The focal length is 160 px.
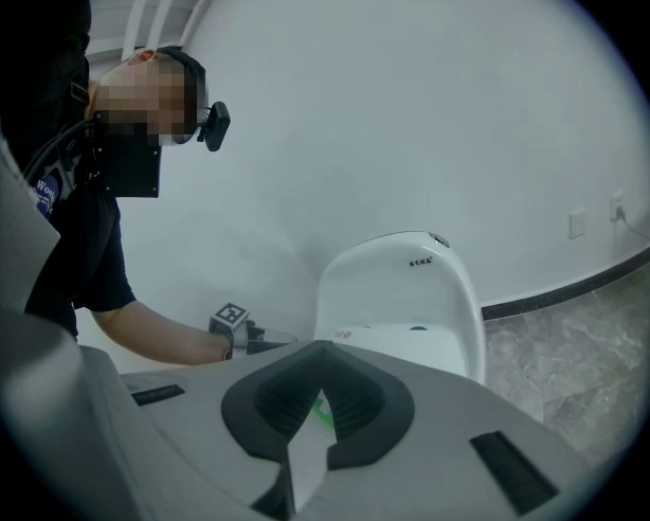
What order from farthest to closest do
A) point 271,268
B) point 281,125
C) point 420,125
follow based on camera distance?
point 271,268, point 281,125, point 420,125

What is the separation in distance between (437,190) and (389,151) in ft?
0.785

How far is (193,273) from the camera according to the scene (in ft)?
2.159

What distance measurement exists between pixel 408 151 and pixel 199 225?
3.352ft

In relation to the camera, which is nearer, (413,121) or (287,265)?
(413,121)

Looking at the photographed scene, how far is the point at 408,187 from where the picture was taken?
0.530 m

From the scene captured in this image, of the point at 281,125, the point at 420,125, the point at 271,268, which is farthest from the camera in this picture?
the point at 271,268

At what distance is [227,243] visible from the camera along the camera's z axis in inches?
30.65

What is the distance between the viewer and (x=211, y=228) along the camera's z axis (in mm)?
746

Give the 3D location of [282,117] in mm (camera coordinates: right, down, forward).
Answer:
(-199, -663, 574)

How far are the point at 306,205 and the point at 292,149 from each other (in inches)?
10.78

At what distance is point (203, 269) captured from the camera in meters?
0.700

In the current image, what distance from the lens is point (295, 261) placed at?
940 millimetres

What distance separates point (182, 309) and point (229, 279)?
0.279 meters

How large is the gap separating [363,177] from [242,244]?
0.688 meters

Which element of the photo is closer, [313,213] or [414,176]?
[414,176]

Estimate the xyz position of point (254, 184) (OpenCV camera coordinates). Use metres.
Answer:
(-0.404, -0.433, 0.820)

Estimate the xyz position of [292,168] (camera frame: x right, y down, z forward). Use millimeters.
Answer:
(-153, -434, 686)

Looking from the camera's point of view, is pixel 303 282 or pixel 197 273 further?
pixel 303 282

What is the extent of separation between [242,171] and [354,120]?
672mm

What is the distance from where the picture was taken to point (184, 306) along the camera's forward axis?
1.961 feet

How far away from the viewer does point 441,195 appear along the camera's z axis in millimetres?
520

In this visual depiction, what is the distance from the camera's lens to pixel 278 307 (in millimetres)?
879
